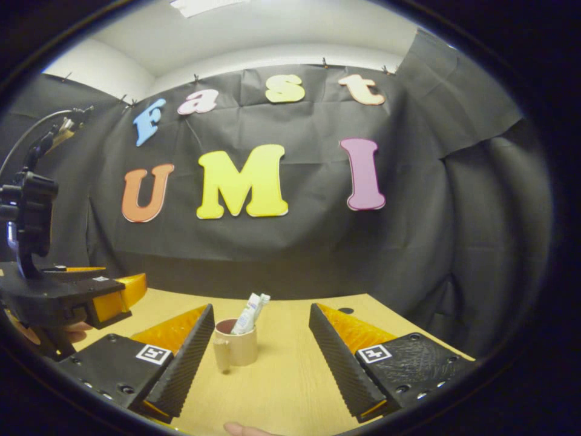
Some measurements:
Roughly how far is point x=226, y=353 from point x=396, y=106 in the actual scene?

1178mm

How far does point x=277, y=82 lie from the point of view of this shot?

785mm

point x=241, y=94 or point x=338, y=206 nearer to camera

Point x=338, y=206

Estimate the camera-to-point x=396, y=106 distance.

692mm

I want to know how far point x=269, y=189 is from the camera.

690mm

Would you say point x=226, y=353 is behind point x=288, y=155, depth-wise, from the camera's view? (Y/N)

N

